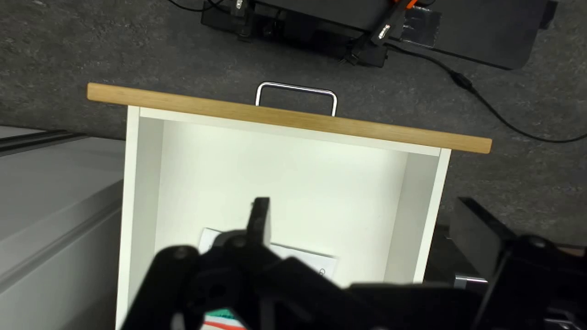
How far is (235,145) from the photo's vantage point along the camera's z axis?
1.635 feet

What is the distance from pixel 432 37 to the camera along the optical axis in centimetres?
45.3

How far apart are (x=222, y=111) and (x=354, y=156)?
224 millimetres

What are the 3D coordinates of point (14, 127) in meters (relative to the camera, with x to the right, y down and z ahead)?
(-0.941, -0.130, 1.131)

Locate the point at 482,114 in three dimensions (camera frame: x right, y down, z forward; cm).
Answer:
(68.8, -18.8, 123.2)

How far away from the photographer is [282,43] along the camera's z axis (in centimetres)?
113.9

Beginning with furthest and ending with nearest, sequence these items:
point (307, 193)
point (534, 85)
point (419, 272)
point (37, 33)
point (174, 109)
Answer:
point (534, 85) > point (37, 33) > point (307, 193) > point (419, 272) > point (174, 109)

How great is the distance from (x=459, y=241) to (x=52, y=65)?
4.520 feet

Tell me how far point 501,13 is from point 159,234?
583 millimetres

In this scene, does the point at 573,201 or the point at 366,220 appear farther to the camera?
the point at 573,201

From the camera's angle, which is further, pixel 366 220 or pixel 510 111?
pixel 510 111

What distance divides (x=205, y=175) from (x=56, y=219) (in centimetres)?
20.7

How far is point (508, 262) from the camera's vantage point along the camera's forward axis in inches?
3.85

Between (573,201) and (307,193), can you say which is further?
(573,201)

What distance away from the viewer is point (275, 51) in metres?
1.17

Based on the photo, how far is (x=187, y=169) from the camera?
50.2 cm

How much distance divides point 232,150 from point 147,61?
33.04 inches

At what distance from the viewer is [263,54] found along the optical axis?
1166mm

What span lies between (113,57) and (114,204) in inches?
29.09

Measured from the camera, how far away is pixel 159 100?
0.36 meters

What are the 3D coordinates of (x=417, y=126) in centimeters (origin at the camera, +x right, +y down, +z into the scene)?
(44.7, -14.3, 123.0)

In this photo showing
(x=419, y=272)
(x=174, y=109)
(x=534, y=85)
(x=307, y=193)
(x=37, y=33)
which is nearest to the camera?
(x=174, y=109)

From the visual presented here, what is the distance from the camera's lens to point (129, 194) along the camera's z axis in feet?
1.36
